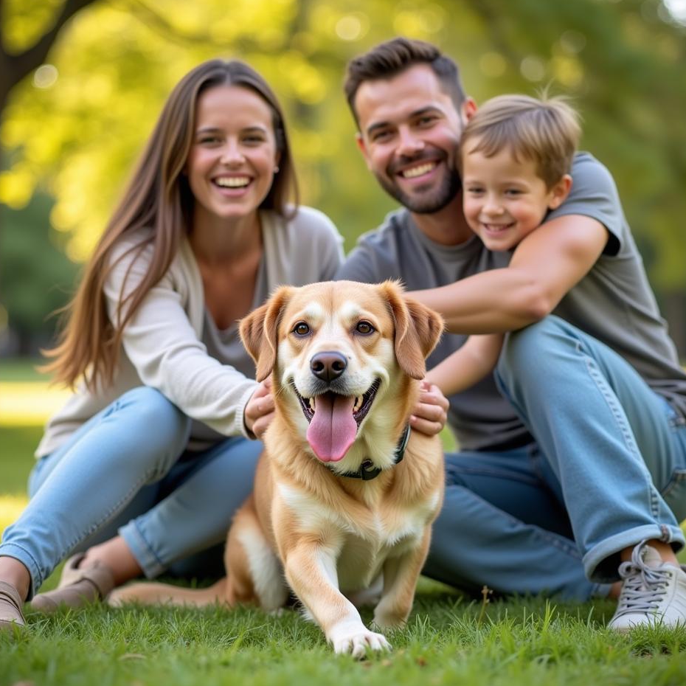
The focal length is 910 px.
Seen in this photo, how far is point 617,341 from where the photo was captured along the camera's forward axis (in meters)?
3.81

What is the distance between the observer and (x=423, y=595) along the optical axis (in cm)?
396

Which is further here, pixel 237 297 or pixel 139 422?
pixel 237 297

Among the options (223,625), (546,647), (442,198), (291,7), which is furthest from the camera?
(291,7)

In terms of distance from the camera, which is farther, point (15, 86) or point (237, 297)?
point (15, 86)

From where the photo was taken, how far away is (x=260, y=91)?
4.20 metres

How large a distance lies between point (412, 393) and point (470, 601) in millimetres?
1089

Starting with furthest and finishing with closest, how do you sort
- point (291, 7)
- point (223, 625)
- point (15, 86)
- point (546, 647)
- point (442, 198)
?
point (291, 7) > point (15, 86) > point (442, 198) > point (223, 625) > point (546, 647)

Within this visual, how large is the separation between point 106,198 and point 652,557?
14315mm

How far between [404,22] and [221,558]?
12780 millimetres

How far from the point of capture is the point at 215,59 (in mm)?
4239

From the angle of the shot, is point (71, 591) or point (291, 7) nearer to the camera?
point (71, 591)

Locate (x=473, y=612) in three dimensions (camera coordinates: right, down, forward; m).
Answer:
(0.49, 1.01, 3.42)

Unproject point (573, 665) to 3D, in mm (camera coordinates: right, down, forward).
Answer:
(618, 865, 2457)

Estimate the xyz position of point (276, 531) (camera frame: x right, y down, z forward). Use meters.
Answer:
(-0.23, 0.65, 3.15)

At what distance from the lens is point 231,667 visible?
242cm

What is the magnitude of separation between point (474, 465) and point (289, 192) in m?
1.59

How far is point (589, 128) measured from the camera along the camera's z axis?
13.3 meters

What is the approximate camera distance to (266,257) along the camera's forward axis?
14.1 feet

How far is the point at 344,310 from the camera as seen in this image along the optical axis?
10.5 feet

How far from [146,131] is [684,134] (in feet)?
28.2

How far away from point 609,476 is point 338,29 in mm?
15601

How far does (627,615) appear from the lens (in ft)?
9.79
